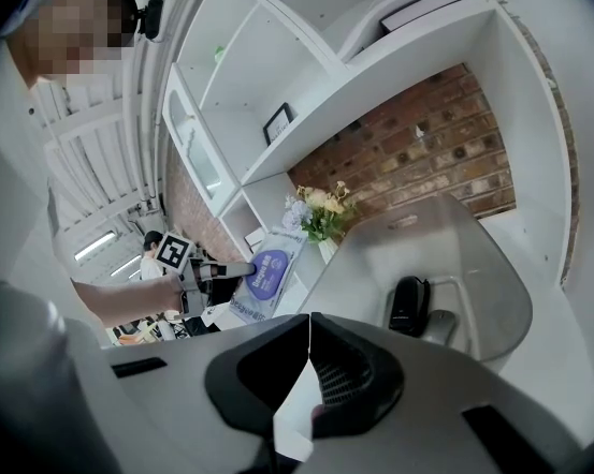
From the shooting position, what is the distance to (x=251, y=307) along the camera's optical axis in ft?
1.02

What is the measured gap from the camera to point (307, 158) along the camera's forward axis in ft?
2.08

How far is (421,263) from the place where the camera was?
370 millimetres

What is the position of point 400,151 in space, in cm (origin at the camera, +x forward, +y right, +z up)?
(42.3, 32.5, 27.4)

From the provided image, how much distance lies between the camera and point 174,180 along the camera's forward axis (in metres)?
1.82

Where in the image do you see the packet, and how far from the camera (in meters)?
(264, 277), 0.326 meters

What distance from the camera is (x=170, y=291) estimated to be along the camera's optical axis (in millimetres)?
261

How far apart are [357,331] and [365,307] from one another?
0.32 m

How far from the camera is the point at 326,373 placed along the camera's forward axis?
8.5cm

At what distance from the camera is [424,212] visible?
31.4 centimetres

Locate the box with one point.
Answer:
[480,270]

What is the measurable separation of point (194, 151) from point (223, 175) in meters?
0.25

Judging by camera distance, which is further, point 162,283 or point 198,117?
point 198,117

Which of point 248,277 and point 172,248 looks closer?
point 172,248

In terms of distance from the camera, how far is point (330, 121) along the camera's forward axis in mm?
343

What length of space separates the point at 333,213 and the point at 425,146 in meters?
0.36

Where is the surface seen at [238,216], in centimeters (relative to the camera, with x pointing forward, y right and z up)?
(75.1, -27.5, 9.8)

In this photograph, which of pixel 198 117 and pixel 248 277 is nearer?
pixel 248 277

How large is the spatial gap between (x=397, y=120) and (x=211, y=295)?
68.6cm
